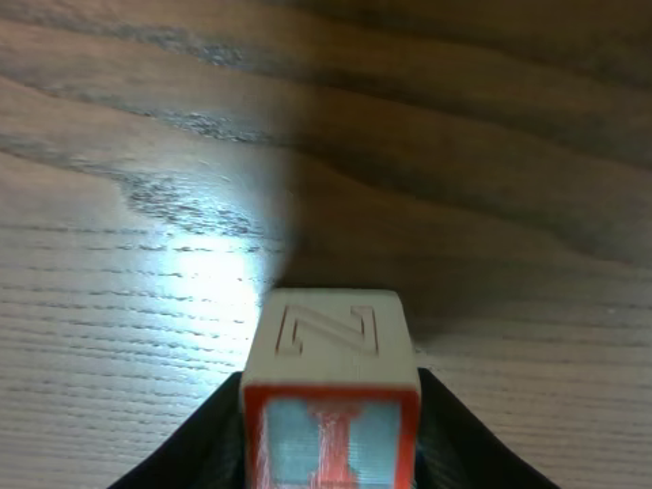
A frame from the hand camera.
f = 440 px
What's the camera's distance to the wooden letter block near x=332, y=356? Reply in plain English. About 8.2 cm from the camera.
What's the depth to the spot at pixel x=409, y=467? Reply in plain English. The depth is 7.9 cm.
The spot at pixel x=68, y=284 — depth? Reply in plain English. I'd say 10.3 cm.
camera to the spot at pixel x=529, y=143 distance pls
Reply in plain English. It's about 8.6 cm away.
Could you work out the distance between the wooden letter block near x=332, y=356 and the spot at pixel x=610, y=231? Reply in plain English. Close to 6.4 cm.
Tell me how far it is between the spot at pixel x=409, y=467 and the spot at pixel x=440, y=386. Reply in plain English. Approximately 1.5 cm.
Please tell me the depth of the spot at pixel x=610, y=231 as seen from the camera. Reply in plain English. Roughly 9.2 cm.
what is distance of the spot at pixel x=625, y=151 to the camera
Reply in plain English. 8.6 cm.
